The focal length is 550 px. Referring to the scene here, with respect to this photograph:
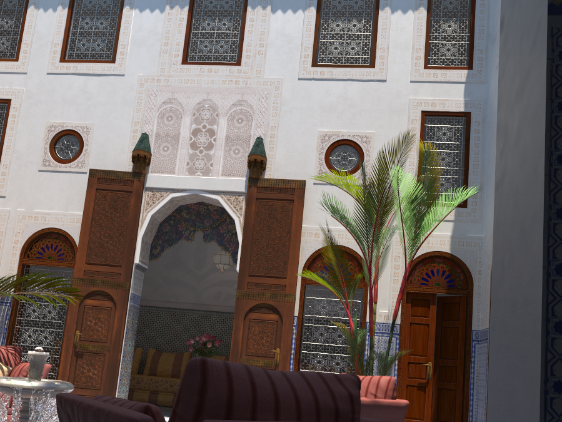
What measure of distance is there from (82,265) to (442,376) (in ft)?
12.0

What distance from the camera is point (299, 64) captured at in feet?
19.4

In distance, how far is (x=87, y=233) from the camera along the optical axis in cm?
553

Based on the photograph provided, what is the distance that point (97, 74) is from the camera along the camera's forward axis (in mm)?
6184

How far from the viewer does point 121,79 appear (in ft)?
20.1

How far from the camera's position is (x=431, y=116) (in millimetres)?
5614

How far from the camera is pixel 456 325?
5014mm

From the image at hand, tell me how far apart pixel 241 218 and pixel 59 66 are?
2.71 meters

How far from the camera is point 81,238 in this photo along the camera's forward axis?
18.1 ft

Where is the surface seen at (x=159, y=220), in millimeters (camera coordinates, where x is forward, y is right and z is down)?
(5821, -1280, 100)

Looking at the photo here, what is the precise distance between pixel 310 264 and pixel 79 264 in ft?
7.54

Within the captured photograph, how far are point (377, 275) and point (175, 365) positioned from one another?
3941 millimetres

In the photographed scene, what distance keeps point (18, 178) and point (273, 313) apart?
10.3 feet

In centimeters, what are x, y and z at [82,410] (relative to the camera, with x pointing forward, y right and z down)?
(132, -50, 50)

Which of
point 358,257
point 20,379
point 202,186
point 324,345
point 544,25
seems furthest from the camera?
point 324,345

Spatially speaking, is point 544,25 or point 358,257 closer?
point 544,25

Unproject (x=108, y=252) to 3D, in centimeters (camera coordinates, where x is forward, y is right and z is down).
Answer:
(548, -173, 41)

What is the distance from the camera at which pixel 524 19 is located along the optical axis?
0.53 meters

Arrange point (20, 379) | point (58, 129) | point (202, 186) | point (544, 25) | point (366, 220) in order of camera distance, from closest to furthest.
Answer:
point (544, 25) → point (20, 379) → point (366, 220) → point (202, 186) → point (58, 129)

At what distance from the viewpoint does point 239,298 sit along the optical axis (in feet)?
17.0

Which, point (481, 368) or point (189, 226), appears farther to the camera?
point (189, 226)

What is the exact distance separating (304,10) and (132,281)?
11.0ft

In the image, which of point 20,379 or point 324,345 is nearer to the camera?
point 20,379
